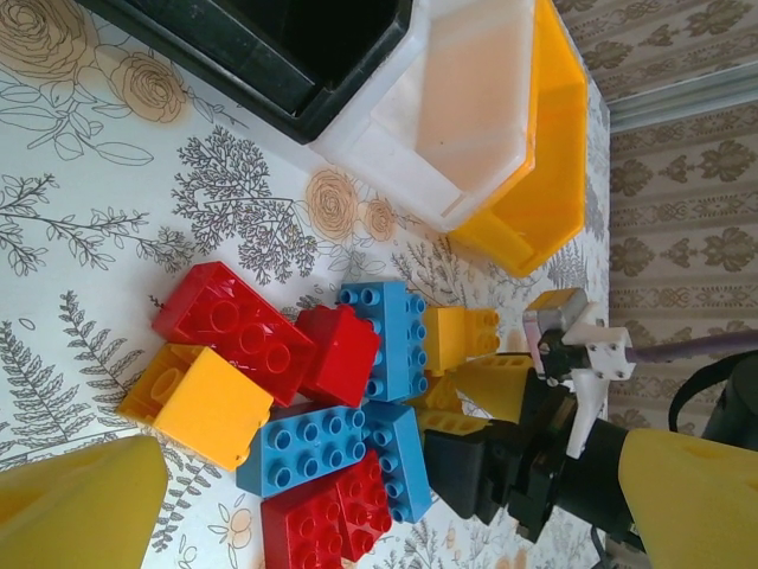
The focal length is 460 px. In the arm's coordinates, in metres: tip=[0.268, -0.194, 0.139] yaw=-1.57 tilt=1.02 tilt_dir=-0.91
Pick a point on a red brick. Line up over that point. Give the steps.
Red brick: at (231, 326)
Going straight down, the gripper lands at: (158, 409)
Offset right in the image ≈ 0.030 m
Offset up in the image ≈ 0.028 m
Image right, in the arm's axes = (cos(yaw), sin(yaw)) = (cos(-1.57), sin(-1.57)) = (0.001, -1.000)
Image up, in the arm's axes = (-sin(yaw), cos(yaw)) = (1.000, 0.001)
Move = offset right · image right + offset up · image up = 0.030 · (0.001, -1.000) + 0.028 · (1.000, 0.001) = (0.028, -0.030) m
Goal = tip + move = (0.268, -0.194) + (0.028, -0.030) = (0.296, -0.224) m
Distance to move = √(0.028² + (-0.030)²) = 0.041 m
Lined up to begin with (within 0.02 m)? 0.041 ≥ 0.02, so no
